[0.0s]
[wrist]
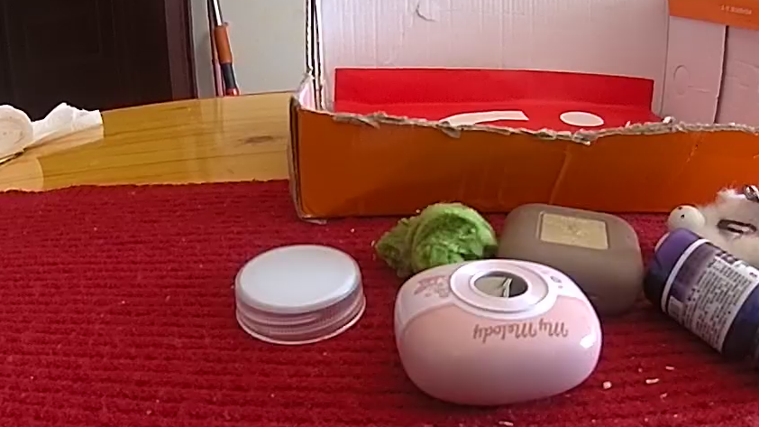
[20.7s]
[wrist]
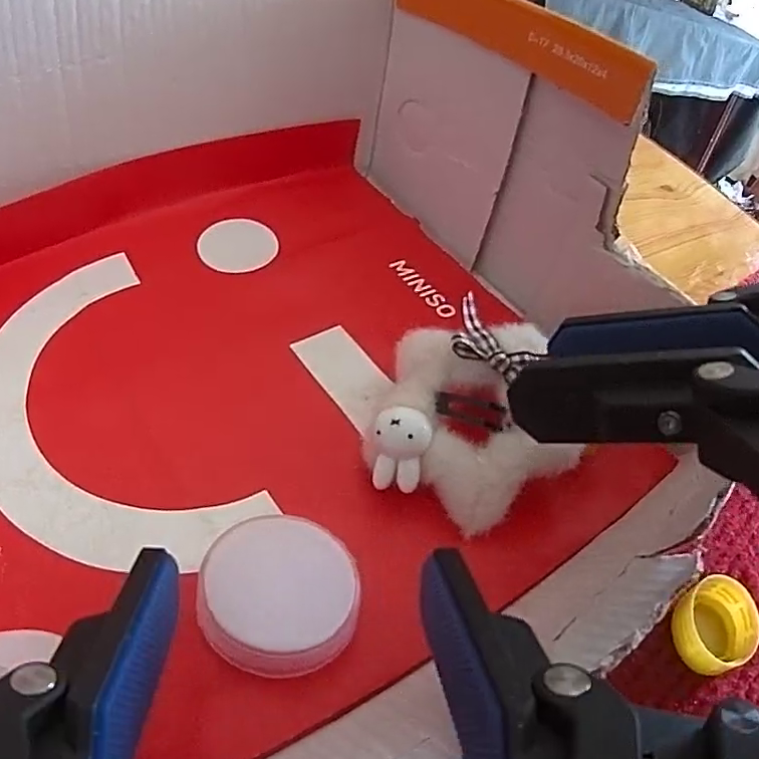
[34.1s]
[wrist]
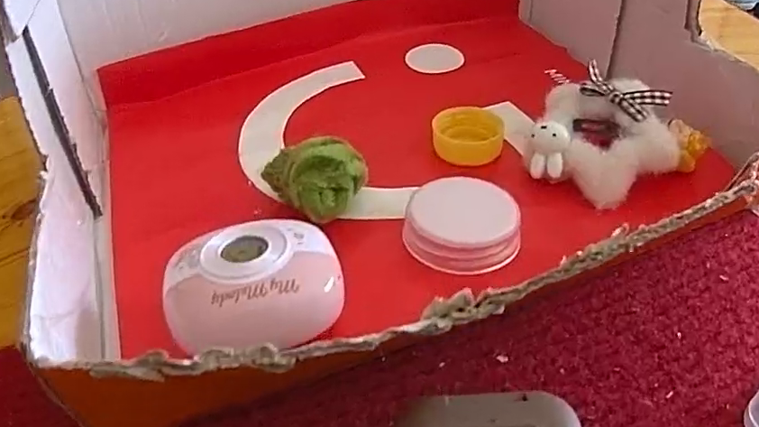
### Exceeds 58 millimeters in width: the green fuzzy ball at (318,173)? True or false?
false

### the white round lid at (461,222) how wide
Looks like 38 millimeters.

